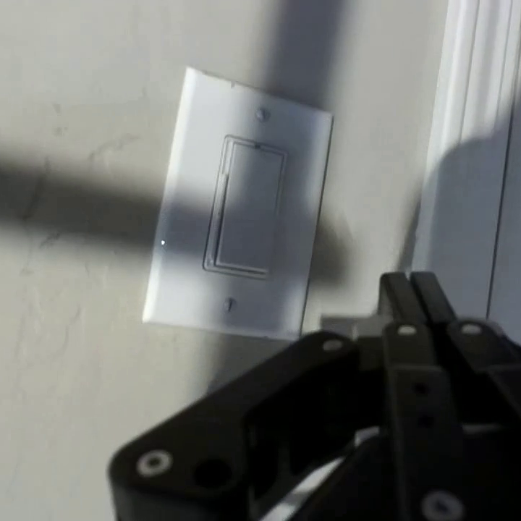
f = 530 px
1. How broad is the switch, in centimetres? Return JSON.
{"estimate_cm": 3.2}
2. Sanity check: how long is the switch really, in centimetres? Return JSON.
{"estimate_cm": 6.7}
